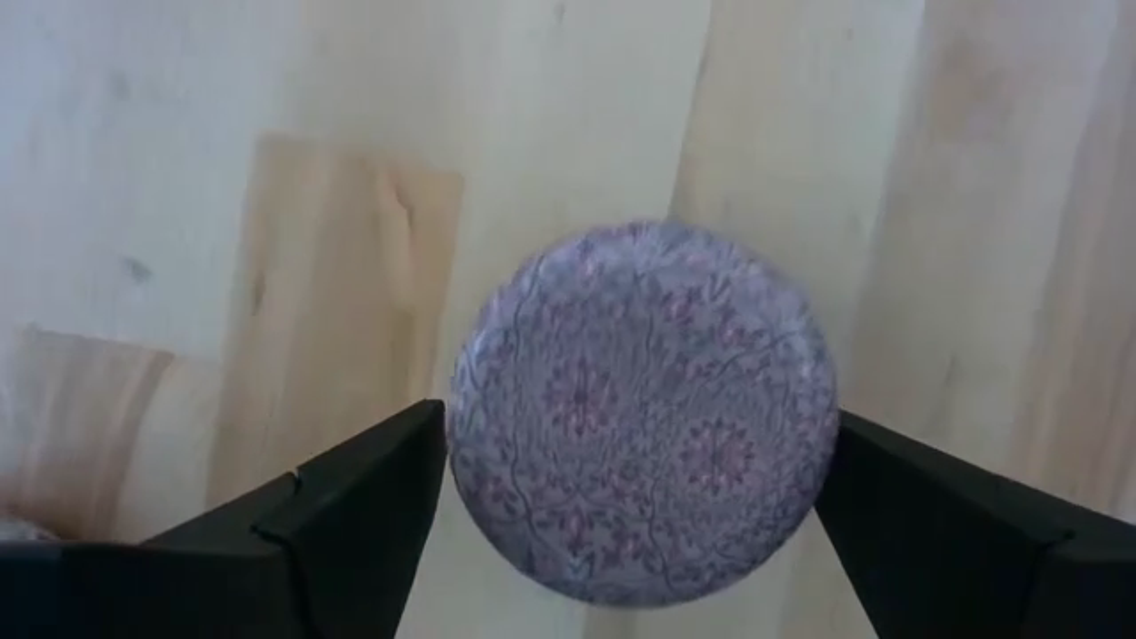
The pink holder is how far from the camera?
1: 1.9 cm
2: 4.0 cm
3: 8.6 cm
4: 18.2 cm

3: 8.6 cm

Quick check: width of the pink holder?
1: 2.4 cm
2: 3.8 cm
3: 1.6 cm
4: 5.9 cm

4: 5.9 cm

